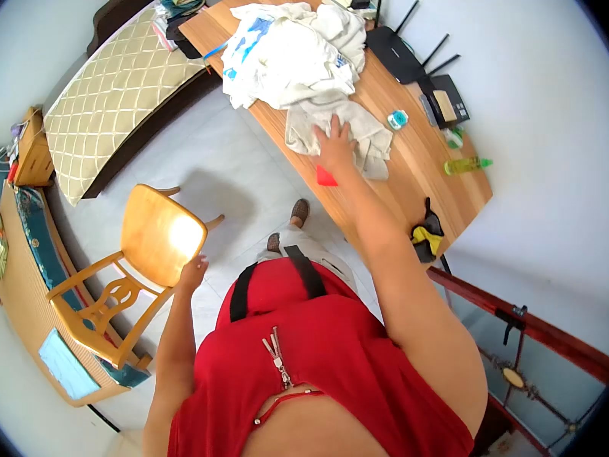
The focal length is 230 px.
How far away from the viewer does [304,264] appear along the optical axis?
0.43 meters

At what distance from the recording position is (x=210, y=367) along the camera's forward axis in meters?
0.25

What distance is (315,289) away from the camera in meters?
0.37

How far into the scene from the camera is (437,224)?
658 mm

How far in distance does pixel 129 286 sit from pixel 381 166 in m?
1.11

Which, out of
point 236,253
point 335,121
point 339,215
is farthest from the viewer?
point 236,253

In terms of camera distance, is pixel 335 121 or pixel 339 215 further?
pixel 339 215

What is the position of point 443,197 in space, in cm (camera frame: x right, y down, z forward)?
(46.4, -9.8, 67.7)

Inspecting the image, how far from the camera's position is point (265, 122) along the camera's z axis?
23.14 inches

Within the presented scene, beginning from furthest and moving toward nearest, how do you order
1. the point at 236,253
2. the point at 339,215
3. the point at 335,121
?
1. the point at 236,253
2. the point at 339,215
3. the point at 335,121

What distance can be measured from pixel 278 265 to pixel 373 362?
293mm

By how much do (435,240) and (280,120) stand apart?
0.60 meters

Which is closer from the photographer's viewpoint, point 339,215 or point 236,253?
point 339,215

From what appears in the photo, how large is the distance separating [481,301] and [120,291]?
153.2 cm

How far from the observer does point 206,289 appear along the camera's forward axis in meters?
1.34

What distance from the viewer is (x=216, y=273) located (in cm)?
138.0

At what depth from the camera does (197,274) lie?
57.4 centimetres

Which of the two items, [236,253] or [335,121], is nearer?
[335,121]

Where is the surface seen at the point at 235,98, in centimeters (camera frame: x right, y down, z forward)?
(-18.9, -36.3, 56.0)

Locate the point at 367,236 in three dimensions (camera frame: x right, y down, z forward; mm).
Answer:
(109, 15, 399)

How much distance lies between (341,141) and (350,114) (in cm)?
9.8

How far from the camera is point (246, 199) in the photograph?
132.2 centimetres

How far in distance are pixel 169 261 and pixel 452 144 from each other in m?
1.23
